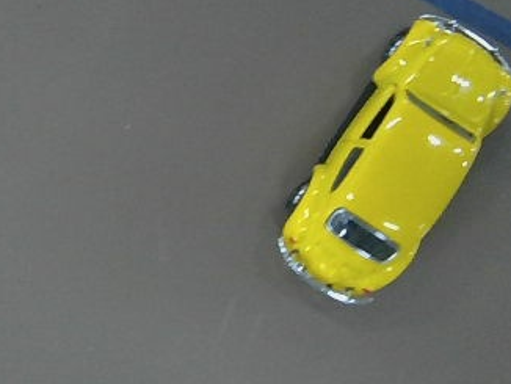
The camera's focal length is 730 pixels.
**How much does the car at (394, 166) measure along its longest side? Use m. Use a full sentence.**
The maximum extent of the car at (394, 166) is roughly 0.112 m.

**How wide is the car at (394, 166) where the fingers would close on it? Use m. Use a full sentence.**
The true width of the car at (394, 166) is 0.045 m.

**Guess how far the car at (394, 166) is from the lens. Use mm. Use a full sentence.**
Relative to the camera, the car at (394, 166) sits at a depth of 256 mm.

